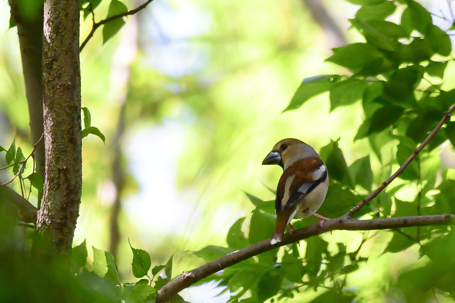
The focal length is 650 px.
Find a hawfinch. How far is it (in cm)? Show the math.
Location: (297, 184)
Endpoints: (291, 232), (299, 140)
Span in pixels = √((299 − 291)² + (232 − 140)²) = 92 px
True span ≈ 14.5 cm
Distance = focal length × true span / span in pixels = 650 × 14.5 / 92 = 102.4 cm
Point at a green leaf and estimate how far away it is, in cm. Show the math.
Location: (311, 89)
Endpoints: (283, 110), (337, 74)
Span in pixels = √((337 − 283)² + (110 − 74)²) = 65 px
True span ≈ 8.8 cm
Distance = focal length × true span / span in pixels = 650 × 8.8 / 65 = 88.0 cm
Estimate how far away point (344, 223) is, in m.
0.780
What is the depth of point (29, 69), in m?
0.816
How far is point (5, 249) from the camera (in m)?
0.439
